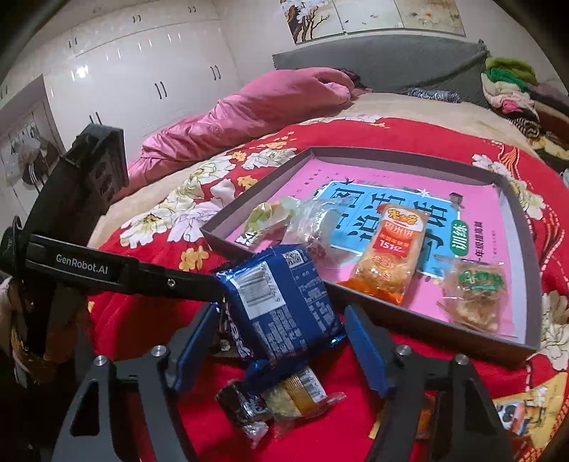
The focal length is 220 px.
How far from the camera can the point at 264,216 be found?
20.6 centimetres

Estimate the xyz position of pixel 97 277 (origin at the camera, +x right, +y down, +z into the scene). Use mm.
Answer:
(-91, 14, 79)

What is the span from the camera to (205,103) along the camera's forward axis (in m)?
2.039

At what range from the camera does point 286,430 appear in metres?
0.095

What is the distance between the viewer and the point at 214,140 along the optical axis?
65.1cm

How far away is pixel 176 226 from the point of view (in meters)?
0.265

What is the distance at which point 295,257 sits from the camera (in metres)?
0.123

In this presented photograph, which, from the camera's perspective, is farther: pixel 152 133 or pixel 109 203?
pixel 152 133

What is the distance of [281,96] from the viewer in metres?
0.634

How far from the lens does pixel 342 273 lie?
0.536ft

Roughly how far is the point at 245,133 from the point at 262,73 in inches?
85.47

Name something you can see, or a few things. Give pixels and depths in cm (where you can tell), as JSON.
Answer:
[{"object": "orange-yellow packet", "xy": [516, 409]}, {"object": "shallow grey tray", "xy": [427, 327], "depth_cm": 9.2}, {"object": "yellow wrapped biscuit", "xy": [298, 394], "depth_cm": 9.8}, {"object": "pink duvet", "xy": [266, 102], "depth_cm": 63.8}, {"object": "blue foil packet", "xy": [280, 301], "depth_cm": 10.8}, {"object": "brown candy", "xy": [241, 409], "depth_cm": 9.8}]

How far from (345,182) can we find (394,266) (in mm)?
173

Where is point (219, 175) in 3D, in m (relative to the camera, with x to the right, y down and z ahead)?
(-0.117, -0.138, 0.380)

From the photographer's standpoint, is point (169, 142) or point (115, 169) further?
point (169, 142)

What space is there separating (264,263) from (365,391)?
95 millimetres

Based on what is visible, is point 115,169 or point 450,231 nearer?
point 115,169

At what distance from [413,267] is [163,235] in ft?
1.043
